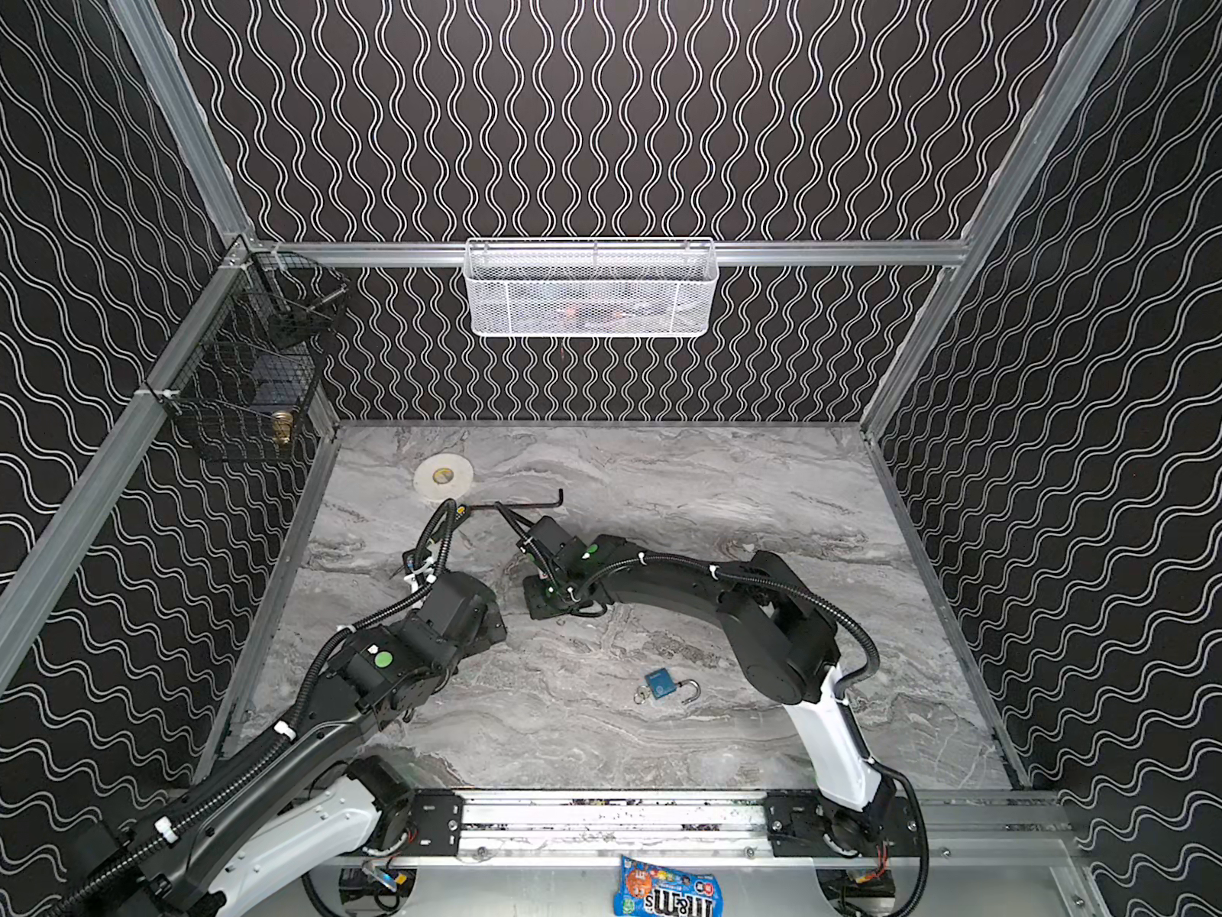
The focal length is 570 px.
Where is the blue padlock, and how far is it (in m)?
(661, 683), 0.874 m
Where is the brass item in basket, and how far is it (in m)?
(282, 421), 0.827 m
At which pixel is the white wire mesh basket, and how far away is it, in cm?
(586, 288), 61.5 cm
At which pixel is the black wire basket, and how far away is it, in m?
(243, 382), 0.956 m
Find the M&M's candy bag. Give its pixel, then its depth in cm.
(643, 889), 70.1 cm
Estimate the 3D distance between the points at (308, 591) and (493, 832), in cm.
49.6
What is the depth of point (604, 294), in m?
0.62
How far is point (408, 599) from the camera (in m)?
0.59
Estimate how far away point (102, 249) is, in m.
0.66
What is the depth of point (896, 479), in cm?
119.2
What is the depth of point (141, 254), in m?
0.72
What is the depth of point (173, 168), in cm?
80.0
